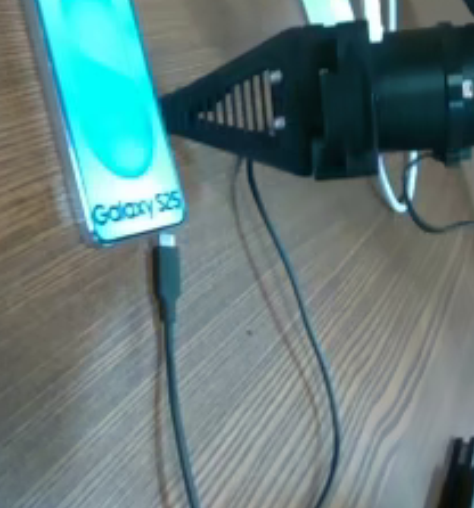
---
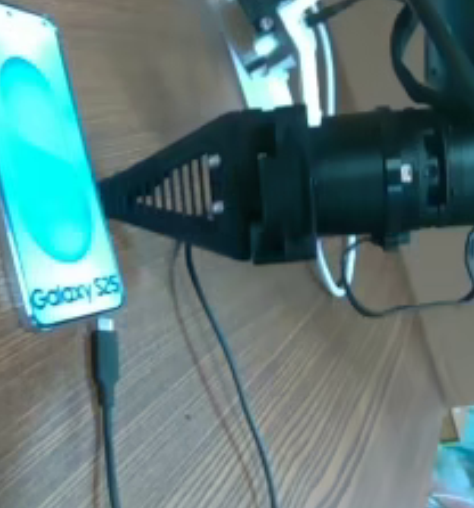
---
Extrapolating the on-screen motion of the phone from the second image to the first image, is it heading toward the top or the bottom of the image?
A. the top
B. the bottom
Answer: A
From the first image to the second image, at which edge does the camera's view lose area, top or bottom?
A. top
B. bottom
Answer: B
